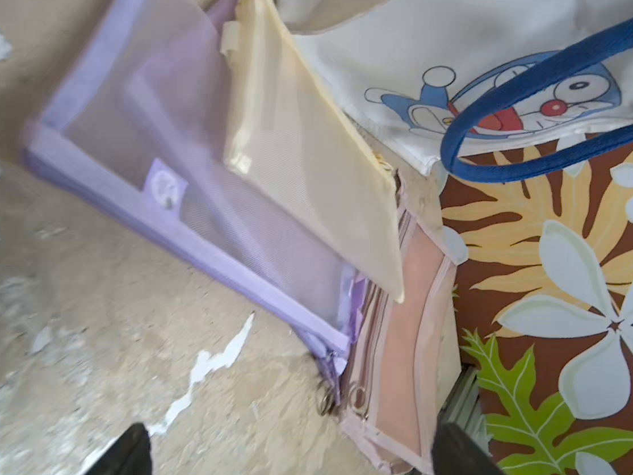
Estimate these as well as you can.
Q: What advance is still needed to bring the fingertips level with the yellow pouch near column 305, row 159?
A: Around 163 mm
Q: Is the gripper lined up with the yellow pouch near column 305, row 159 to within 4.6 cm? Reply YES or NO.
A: YES
